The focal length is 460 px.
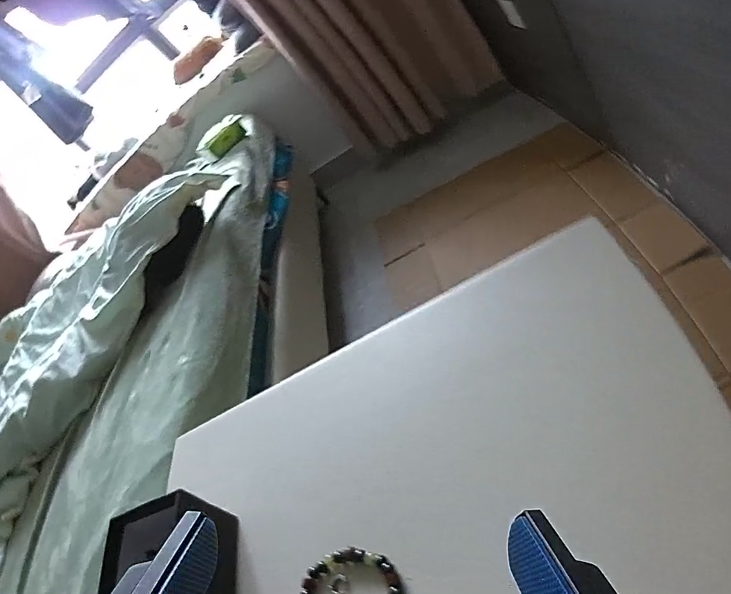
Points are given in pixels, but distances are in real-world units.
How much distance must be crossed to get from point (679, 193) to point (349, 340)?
803 millimetres

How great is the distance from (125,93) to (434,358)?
2.616 m

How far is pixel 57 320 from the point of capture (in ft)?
3.415

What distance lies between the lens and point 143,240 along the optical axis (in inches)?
29.89

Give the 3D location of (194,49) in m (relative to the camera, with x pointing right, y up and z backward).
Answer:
(-0.786, 1.231, -1.878)

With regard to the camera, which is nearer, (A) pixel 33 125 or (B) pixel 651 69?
(B) pixel 651 69

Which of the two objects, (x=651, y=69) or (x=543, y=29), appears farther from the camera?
(x=543, y=29)

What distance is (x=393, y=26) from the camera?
4.243ft

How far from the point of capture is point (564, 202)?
97.1 cm

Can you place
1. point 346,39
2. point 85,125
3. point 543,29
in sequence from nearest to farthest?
1. point 543,29
2. point 346,39
3. point 85,125

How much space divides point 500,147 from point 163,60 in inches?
74.68

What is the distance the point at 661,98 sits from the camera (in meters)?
0.611

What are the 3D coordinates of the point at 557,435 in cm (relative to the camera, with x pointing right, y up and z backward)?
(9.8, -6.6, -21.1)

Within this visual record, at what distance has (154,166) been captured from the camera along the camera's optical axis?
159.0 cm

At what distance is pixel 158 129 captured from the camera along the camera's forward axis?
1.516 meters

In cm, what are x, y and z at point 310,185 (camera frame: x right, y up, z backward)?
(-18.1, 37.9, -151.6)

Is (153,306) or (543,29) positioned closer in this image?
(153,306)

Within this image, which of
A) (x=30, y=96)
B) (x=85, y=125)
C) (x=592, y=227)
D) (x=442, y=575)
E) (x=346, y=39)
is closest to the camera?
(x=442, y=575)

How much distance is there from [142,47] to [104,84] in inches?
11.63

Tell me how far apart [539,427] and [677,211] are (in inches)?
31.57

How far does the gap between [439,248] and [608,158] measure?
0.491 meters

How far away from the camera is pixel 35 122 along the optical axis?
6.334ft

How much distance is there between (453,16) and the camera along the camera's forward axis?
128.1cm
